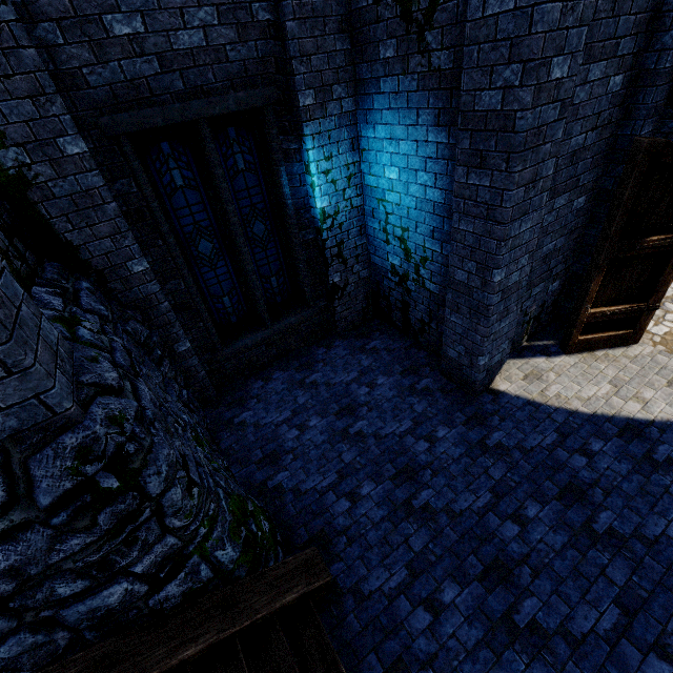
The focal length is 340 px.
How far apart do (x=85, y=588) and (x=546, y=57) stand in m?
5.78

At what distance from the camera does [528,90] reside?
315cm

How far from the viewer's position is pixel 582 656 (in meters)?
3.23

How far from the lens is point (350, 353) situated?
7082 mm

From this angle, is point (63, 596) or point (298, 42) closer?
point (63, 596)

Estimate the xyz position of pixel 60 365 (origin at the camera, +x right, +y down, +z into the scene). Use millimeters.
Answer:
(-1911, 200, 2330)

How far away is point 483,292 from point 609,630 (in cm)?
381

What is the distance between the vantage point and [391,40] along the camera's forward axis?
4.44 m

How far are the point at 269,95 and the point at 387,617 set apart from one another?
22.1 feet

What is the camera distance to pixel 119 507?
7.91ft

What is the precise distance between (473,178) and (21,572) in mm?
5347

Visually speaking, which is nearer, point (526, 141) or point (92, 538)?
point (92, 538)

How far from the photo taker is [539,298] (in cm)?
607

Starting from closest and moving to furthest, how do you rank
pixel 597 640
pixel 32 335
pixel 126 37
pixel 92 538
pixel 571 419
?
pixel 32 335
pixel 92 538
pixel 597 640
pixel 126 37
pixel 571 419

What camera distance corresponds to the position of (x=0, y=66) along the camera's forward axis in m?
3.26

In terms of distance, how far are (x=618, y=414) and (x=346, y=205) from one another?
5557 millimetres

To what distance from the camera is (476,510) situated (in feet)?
14.3

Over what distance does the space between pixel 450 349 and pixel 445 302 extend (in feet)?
2.67

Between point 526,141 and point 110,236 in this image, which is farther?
point 110,236

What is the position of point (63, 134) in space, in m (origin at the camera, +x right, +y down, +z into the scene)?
(-3.00, -2.23, 3.70)

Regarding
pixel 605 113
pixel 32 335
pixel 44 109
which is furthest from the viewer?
pixel 605 113

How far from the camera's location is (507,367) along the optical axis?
20.4 ft

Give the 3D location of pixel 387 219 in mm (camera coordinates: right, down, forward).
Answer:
(924, -2123, 6094)
